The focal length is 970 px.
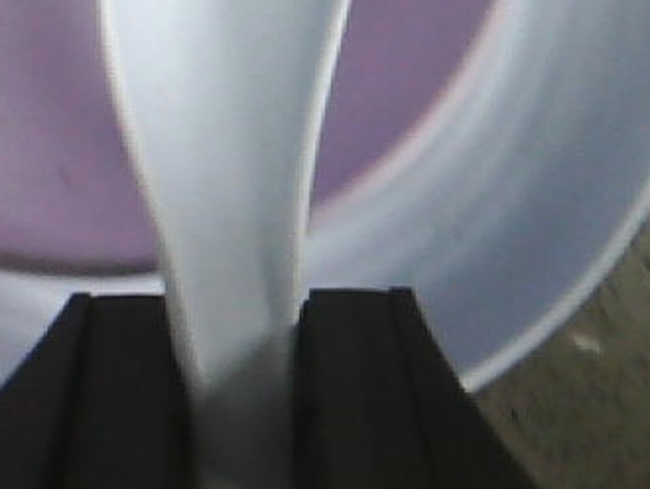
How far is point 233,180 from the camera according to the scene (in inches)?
4.23

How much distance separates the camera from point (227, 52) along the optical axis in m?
0.11

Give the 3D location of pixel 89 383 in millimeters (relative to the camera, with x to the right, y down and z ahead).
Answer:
(-23, 14, 96)

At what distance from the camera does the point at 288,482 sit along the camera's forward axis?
104 mm

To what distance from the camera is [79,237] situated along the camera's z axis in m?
0.14

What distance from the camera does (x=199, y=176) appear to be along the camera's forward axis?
0.352 feet

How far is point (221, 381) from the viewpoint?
10.2 cm

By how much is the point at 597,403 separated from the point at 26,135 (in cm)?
15.5

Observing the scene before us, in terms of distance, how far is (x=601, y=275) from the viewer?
195 mm

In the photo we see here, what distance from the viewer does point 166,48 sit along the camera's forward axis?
0.360 ft

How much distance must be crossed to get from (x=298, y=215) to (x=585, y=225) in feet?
0.35

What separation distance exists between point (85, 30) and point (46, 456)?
114 mm

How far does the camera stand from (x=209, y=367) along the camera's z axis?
10.3 centimetres

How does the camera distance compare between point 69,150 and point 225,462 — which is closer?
point 225,462

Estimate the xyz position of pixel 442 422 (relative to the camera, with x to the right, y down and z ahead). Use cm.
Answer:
(1.1, 1.6, 9.4)

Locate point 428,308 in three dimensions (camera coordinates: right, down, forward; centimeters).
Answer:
(2.0, 1.2, 19.4)

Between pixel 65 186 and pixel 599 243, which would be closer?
pixel 65 186

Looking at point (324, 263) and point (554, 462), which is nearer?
point (324, 263)

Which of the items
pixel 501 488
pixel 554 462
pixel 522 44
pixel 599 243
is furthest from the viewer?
pixel 554 462

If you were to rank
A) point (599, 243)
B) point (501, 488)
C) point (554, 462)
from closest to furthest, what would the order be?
point (501, 488), point (599, 243), point (554, 462)

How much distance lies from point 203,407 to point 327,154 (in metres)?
0.06

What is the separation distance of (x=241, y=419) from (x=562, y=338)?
155 mm

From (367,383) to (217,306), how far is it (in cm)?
1.7
